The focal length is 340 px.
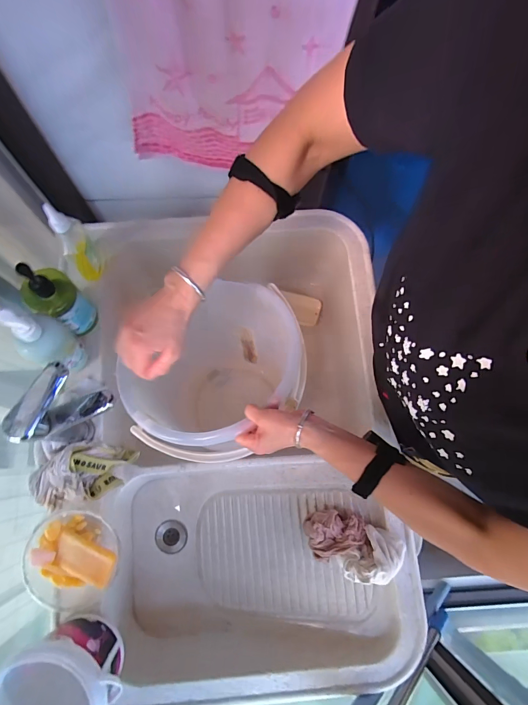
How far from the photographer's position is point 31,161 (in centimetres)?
62.7

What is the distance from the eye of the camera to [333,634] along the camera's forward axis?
1.764 feet

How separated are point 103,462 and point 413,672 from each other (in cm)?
60.0

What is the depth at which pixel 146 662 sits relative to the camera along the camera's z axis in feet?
1.762

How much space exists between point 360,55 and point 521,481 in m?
0.333

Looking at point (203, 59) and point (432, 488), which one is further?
point (203, 59)

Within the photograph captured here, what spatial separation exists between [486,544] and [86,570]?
0.529 m

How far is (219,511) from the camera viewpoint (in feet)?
2.112

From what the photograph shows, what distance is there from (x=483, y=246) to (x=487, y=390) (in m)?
0.093

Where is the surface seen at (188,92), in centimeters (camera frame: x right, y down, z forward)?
(-10.7, -35.3, 51.0)

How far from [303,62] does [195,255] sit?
1.021ft

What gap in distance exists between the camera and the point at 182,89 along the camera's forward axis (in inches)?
19.88

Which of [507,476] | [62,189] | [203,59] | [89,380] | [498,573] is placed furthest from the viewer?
[62,189]

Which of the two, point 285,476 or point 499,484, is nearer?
point 499,484

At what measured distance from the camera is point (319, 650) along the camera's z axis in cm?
51.4

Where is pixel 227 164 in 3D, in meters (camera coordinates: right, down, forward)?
(-0.065, -0.317, 0.624)

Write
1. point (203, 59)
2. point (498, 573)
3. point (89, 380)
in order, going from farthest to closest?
point (89, 380) > point (203, 59) > point (498, 573)

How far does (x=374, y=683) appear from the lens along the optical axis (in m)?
0.476

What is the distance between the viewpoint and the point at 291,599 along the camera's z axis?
56.9cm

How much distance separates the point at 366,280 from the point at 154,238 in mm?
422

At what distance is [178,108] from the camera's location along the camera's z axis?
20.77 inches

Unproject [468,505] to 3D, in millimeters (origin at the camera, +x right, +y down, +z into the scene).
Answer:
(210, 160, 339)

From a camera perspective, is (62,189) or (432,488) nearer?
(432,488)
